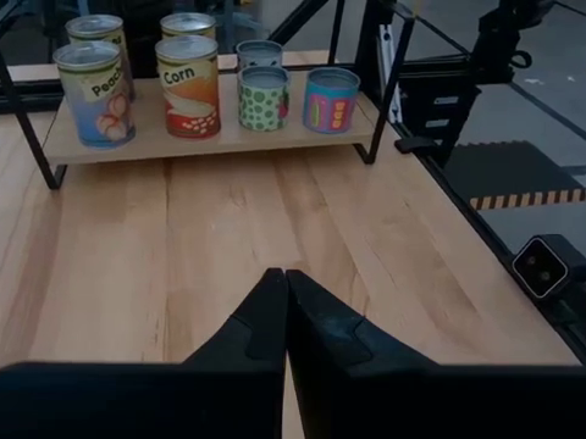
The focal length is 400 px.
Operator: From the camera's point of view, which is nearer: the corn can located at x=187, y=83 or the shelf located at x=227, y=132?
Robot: corn can
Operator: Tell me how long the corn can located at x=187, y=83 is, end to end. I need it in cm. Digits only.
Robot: 11.2
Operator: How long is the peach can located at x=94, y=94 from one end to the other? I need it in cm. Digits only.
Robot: 11.5
